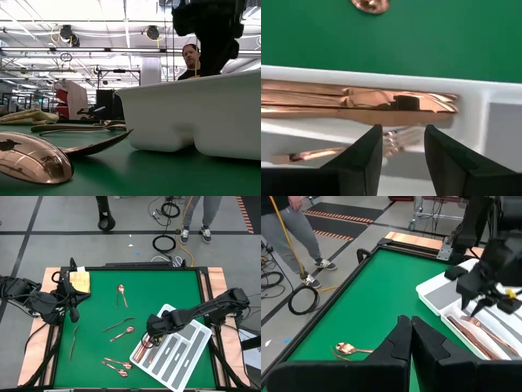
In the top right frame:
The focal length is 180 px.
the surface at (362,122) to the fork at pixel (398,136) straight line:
4 cm
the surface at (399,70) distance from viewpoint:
19 cm
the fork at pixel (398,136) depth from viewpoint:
18 cm
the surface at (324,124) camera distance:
19 cm
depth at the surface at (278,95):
18 cm
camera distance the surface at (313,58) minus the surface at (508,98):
3 cm
